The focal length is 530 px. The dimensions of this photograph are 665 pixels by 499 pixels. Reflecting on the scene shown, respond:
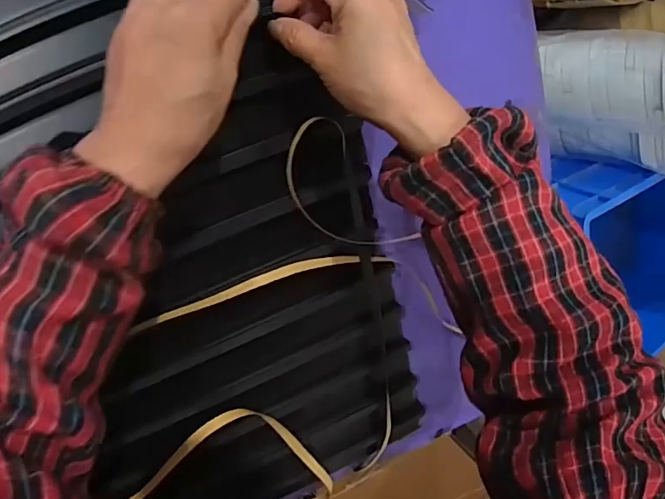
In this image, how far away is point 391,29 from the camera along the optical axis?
0.251 meters

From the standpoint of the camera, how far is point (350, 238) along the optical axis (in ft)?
1.175

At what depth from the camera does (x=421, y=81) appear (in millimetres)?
257

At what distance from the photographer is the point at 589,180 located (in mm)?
1146

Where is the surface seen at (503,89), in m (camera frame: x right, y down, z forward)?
(0.144, -0.135, 0.408)

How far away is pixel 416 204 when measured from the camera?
0.872 feet

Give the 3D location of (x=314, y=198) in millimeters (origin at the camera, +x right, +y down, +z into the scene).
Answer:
(-11, -33, 335)

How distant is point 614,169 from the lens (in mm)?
1159

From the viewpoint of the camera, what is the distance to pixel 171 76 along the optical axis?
207mm

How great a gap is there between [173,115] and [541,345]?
21.1 cm

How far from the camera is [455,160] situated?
24.2 cm

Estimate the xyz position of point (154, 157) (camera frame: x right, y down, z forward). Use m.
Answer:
(-0.075, -0.041, 0.212)

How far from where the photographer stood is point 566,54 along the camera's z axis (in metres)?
0.964
